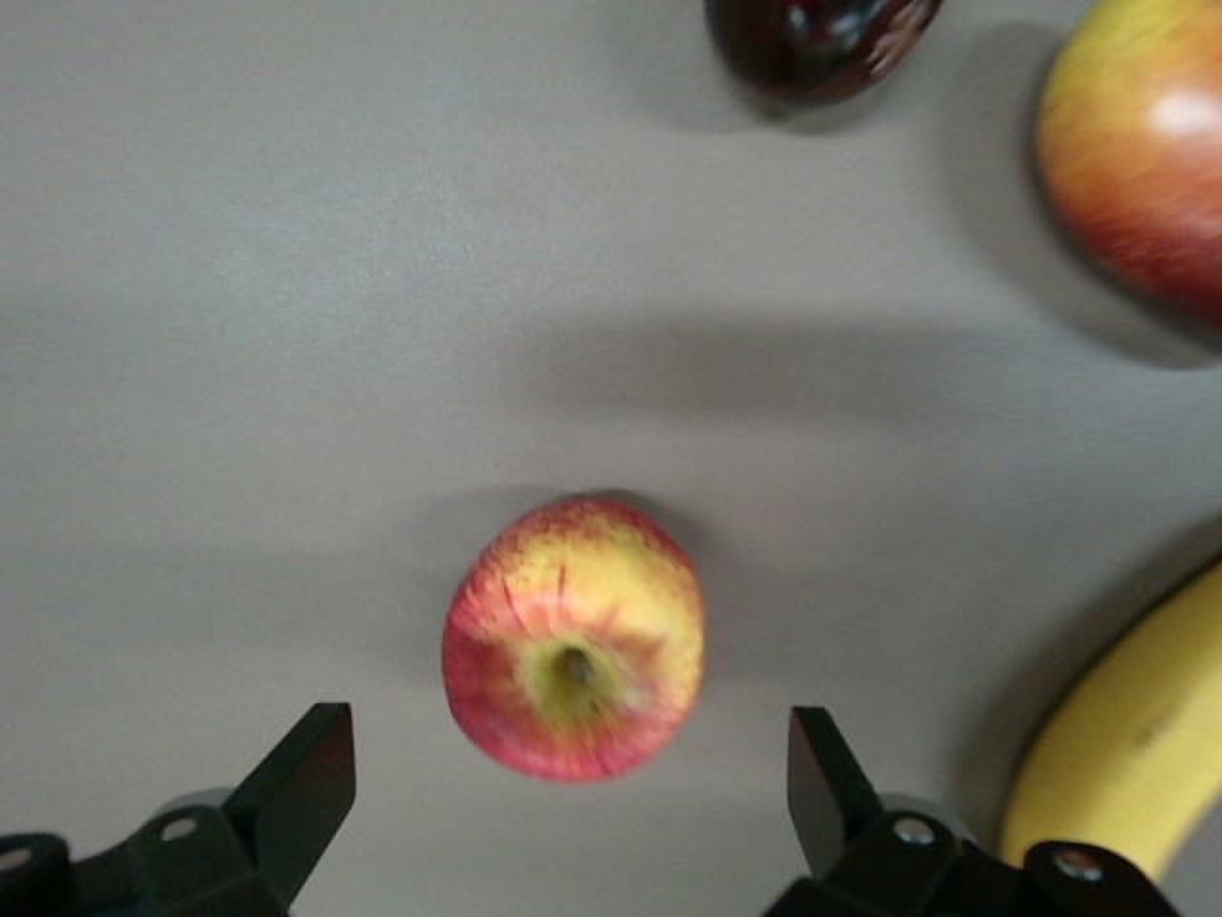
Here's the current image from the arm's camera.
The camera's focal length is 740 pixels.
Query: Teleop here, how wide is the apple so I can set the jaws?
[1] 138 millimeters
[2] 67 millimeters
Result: 2
